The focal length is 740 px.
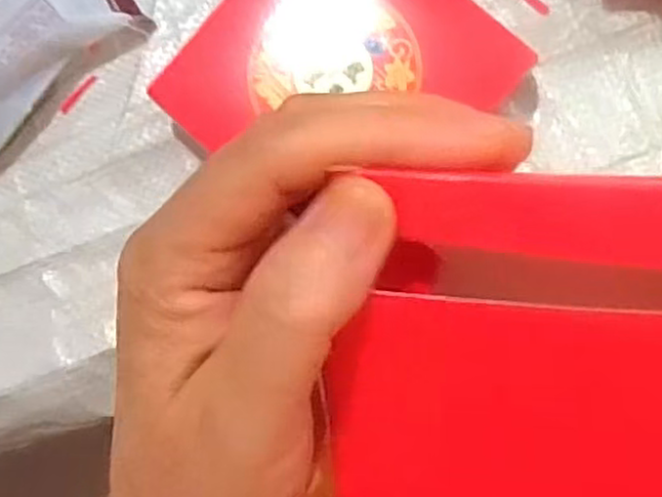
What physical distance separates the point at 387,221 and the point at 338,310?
2.0cm

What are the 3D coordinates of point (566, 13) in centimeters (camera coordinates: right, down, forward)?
(11.7, -11.8, 37.3)

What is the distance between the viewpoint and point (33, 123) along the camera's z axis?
397 mm

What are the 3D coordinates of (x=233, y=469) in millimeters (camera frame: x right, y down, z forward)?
(-21, 46, 155)

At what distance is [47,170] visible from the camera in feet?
1.30

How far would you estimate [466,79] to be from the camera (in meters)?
0.33

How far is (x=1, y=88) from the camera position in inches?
14.71

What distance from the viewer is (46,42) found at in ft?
1.22

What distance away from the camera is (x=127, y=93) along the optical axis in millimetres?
394

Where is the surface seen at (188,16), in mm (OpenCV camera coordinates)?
(-77, -126, 391)

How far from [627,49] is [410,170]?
0.27 meters

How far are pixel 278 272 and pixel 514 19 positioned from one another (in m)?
0.28

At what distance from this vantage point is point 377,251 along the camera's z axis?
0.484 ft

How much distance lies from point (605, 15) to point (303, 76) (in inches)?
6.15

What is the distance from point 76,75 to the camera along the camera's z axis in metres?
0.40

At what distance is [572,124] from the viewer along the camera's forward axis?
14.54 inches

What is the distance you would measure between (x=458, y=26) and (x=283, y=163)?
21.6 cm
